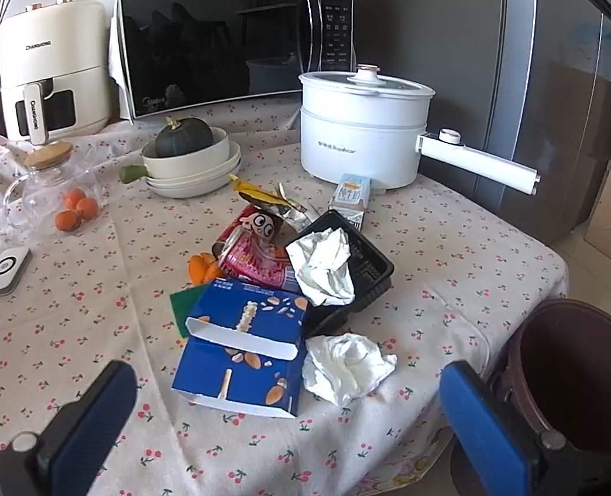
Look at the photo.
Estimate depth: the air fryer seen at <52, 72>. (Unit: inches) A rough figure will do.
about 19 inches
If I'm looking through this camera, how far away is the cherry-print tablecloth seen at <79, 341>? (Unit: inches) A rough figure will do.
about 12 inches
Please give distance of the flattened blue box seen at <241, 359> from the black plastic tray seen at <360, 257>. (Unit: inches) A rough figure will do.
about 6 inches
